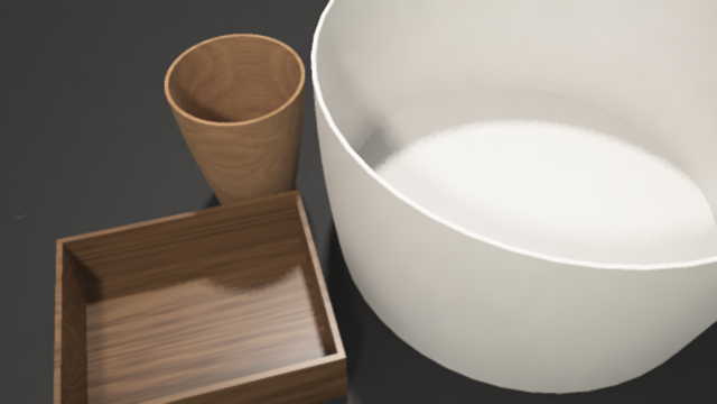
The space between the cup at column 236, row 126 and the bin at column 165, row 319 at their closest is 0.6 cm.
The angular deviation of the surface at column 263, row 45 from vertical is 4°.
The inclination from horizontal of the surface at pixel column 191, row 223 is 90°.
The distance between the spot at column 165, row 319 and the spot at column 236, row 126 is 7.6 cm.
